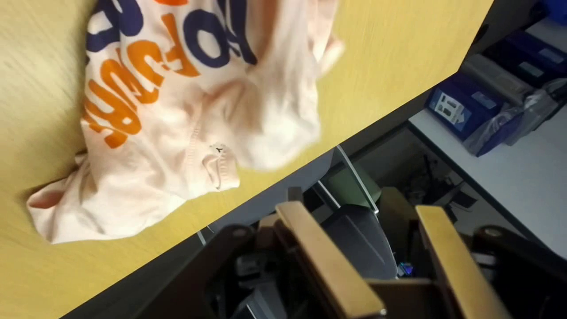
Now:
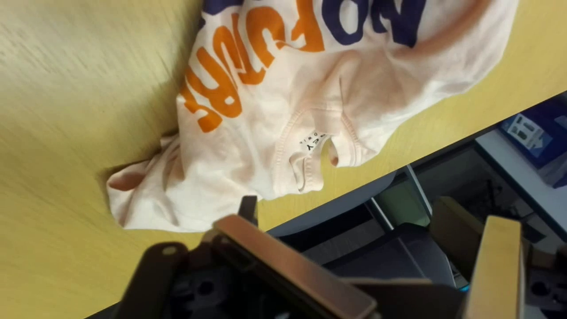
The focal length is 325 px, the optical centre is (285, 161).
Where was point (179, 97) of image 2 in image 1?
[82, 121]
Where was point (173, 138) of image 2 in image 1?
[85, 156]
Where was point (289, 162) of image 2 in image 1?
[202, 165]
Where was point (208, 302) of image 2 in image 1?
on the gripper
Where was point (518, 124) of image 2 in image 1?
[443, 102]
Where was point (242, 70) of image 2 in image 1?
[137, 92]
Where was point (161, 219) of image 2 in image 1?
[87, 230]
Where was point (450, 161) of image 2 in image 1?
[388, 142]
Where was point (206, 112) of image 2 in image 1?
[111, 131]
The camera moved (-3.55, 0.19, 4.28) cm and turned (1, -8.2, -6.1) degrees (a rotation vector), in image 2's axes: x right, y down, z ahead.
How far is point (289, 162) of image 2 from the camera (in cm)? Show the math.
Match in image 1: (202, 165)
Lens distortion: small
Without the rotation = (202, 165) rotated by (-1, 8.2, 6.1) degrees = (250, 164)
Disparity in x = 250 - 289 = -39 px
Pixels from centre = 250 - 285 = -35 px
Depth = (focal length × move right - pixels from centre × move ahead) / disparity = (325 × (-3.55) - (-35) × 4.28) / (-39) = (-1153.75 - (-149.8)) / (-39) = -1003.95 / (-39) = 25.7 cm
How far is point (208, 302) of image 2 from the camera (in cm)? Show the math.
Match in image 1: it moves with the camera, so can't triangulate
Estimated depth ≈ 11.2 cm
